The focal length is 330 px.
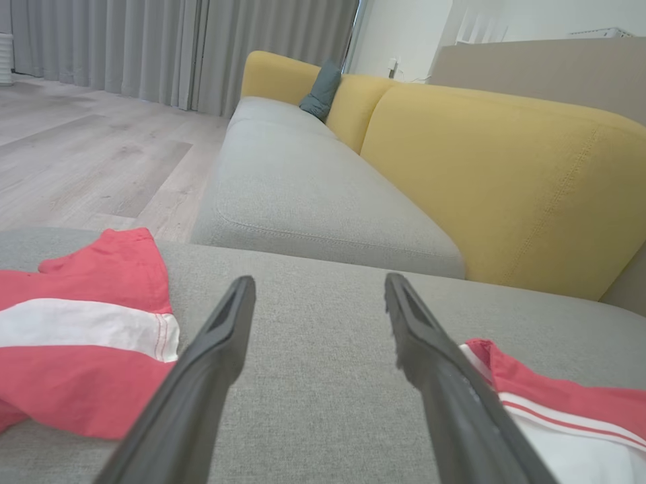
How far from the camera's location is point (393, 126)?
1.299 meters

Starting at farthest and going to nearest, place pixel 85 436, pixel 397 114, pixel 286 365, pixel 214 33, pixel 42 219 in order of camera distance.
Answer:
1. pixel 214 33
2. pixel 397 114
3. pixel 42 219
4. pixel 286 365
5. pixel 85 436

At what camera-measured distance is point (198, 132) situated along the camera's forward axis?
2558mm

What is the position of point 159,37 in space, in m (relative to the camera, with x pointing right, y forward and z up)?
(-1.498, 3.014, 1.886)

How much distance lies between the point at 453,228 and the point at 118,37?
3.545 meters

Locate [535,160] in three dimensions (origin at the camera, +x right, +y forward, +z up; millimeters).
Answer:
(411, 639, 157)

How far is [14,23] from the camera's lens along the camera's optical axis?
2.727 metres

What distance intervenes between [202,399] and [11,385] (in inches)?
6.45

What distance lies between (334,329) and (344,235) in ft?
1.100

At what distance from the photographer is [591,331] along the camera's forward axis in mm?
439

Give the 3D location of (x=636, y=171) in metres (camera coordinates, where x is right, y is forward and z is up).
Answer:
(0.571, 0.588, 0.130)

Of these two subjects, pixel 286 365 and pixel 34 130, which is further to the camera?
pixel 34 130

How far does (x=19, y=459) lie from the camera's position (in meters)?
0.153

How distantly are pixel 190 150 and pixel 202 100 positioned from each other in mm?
1583

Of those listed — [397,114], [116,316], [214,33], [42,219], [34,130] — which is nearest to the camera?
[116,316]

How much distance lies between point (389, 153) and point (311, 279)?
1018mm

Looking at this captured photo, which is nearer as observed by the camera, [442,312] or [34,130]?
[442,312]

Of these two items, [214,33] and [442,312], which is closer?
[442,312]

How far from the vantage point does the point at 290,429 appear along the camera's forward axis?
0.204 meters

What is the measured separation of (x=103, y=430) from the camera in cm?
17.0

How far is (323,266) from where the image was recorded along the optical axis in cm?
43.1

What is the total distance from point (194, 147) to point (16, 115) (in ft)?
3.253

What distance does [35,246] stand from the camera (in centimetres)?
32.8
